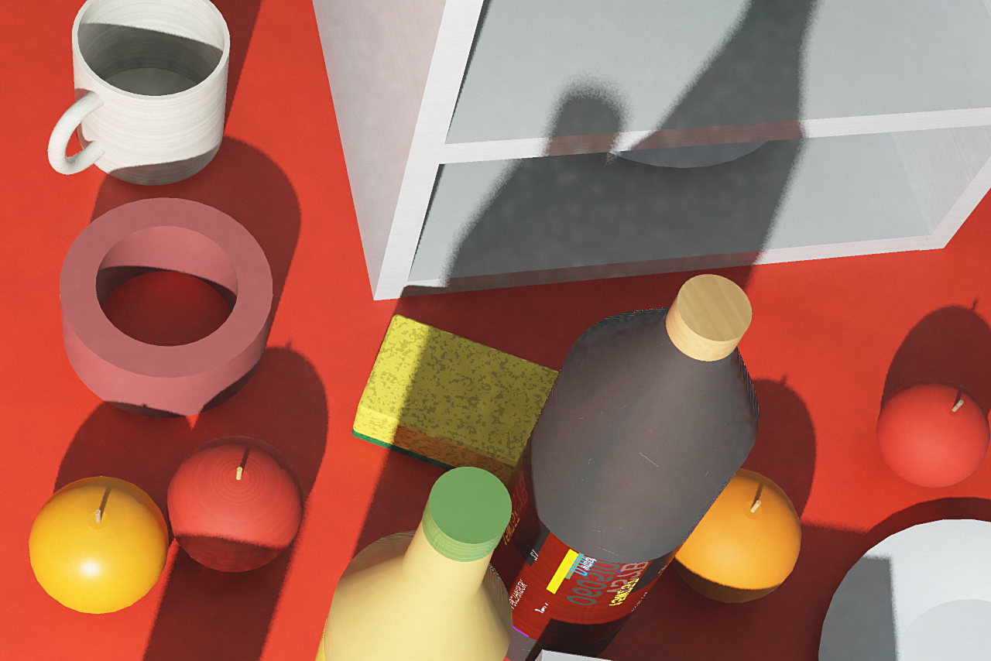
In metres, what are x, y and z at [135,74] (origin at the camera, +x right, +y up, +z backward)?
(-0.221, 0.157, -1.025)

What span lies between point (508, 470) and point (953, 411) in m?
0.256

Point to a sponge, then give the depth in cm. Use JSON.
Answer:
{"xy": [450, 399], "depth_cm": 91.9}

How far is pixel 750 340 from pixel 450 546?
1.514ft

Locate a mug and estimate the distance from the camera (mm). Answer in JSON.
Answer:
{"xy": [147, 66], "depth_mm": 1027}

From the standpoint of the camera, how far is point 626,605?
81.8 centimetres

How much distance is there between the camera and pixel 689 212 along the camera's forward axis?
1.035 meters

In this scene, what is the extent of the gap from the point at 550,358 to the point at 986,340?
0.284 meters

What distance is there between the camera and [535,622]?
83.7 centimetres

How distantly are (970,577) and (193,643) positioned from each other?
0.438 metres

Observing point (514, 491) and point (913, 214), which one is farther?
point (913, 214)

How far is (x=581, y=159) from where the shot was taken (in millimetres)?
1039

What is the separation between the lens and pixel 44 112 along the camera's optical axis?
1.004 m

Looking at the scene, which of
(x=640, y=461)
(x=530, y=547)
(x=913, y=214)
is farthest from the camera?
(x=913, y=214)

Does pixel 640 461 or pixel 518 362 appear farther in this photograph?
pixel 518 362

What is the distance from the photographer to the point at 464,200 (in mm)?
1008

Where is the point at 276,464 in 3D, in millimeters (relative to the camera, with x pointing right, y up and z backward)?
(-112, -68, -855)

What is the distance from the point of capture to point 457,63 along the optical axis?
0.796 meters

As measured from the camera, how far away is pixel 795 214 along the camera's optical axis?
104.9 cm
